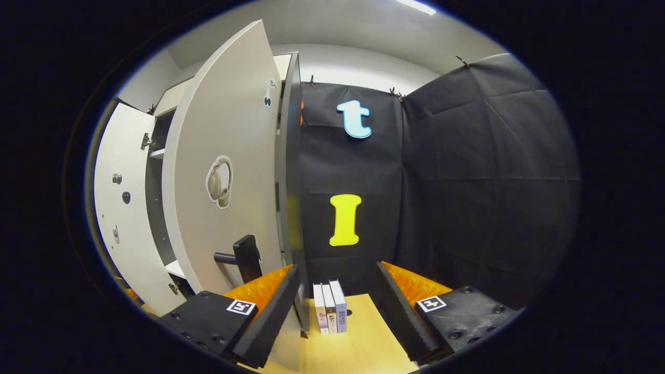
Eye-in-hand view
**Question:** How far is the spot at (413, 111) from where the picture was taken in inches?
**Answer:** I'd estimate 30.0 in.

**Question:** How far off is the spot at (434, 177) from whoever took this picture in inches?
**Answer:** I'd say 25.8 in.

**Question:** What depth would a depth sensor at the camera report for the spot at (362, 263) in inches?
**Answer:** Around 32.5 in.

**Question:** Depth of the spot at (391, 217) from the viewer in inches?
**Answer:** It's 34.1 in away.

